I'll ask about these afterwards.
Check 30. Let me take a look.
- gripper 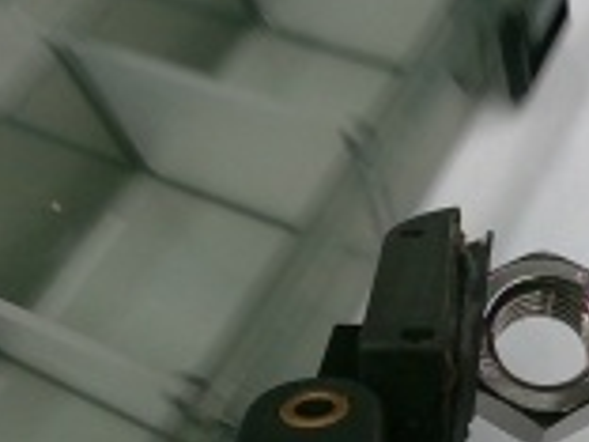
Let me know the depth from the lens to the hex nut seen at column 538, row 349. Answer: 14.8cm
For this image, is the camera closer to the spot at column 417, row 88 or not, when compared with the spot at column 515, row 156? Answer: yes
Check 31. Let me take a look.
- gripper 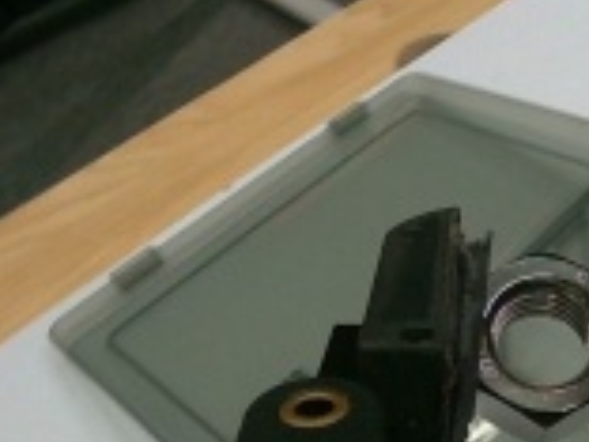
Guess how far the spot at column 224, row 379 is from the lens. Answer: 29.9cm
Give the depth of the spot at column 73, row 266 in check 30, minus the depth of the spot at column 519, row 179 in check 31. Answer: -15.1cm
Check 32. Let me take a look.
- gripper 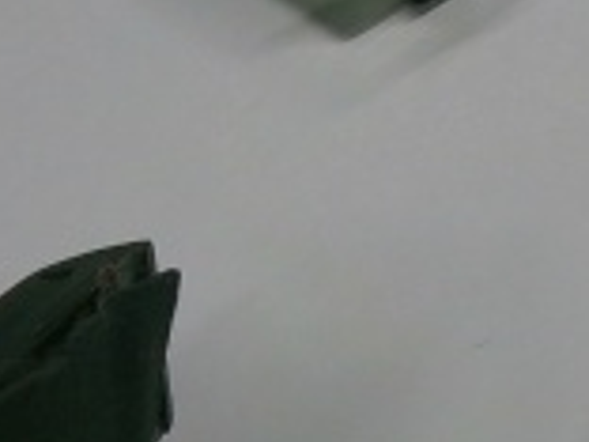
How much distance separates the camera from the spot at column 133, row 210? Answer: 18.5cm
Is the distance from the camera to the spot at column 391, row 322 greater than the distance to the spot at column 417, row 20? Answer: no
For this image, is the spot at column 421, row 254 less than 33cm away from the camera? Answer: yes
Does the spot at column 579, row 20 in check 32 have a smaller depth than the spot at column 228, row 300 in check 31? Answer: yes
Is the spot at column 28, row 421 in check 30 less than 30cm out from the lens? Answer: yes
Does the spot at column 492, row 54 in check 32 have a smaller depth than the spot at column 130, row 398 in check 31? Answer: yes
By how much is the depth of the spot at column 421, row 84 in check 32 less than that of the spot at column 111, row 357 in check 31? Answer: 10.3cm
